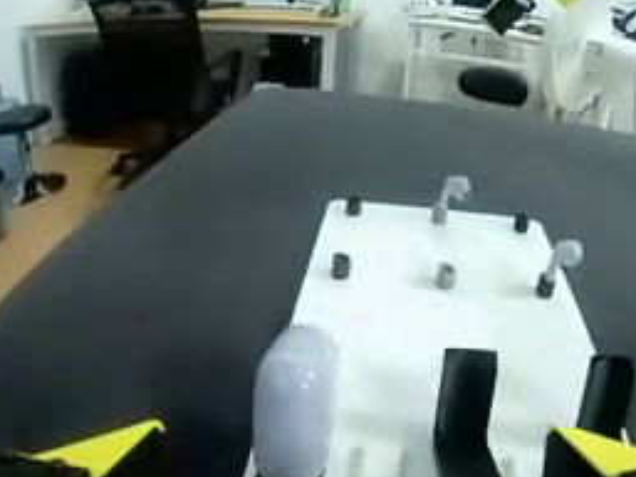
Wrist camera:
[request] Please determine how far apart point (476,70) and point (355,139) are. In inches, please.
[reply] Roughly 68.0 inches.
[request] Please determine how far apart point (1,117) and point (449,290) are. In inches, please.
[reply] Roughly 88.7 inches.
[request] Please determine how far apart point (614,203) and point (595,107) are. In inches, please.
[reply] Roughly 36.9 inches.
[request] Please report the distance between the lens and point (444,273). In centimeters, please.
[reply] I'd say 28.3 centimeters.
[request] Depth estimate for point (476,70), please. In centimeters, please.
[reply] 203.5 centimeters, roughly.
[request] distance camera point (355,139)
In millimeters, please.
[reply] Depth: 539 millimeters.
